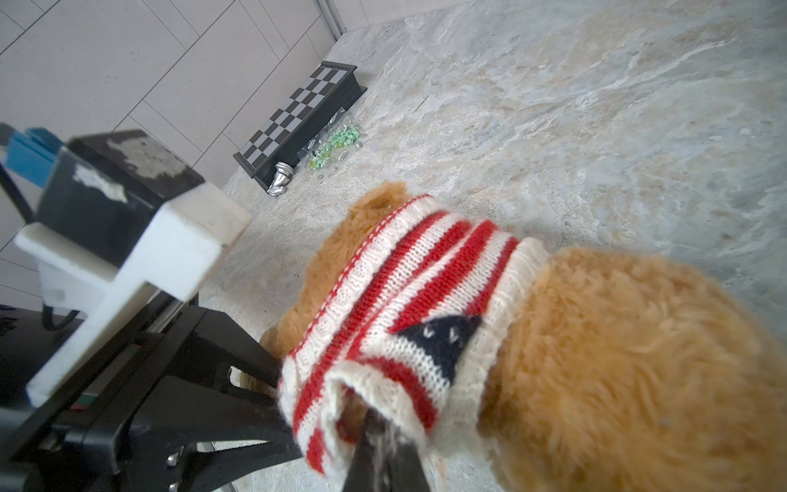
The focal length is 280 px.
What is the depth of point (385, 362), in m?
0.089
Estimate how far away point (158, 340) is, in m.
0.127
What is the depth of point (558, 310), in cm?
9.4
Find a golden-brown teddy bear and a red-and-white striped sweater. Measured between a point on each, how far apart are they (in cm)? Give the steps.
Golden-brown teddy bear: at (617, 362), depth ≈ 8.1 cm
Red-and-white striped sweater: at (409, 289), depth ≈ 10.2 cm
Gap in the image plane ≈ 6.2 cm
Depth gap = 10.2 − 8.1 = 2.1 cm
Distance = √(gap in the image plane² + depth gap²) = √(6.2² + 2.1²) = 6.5 cm
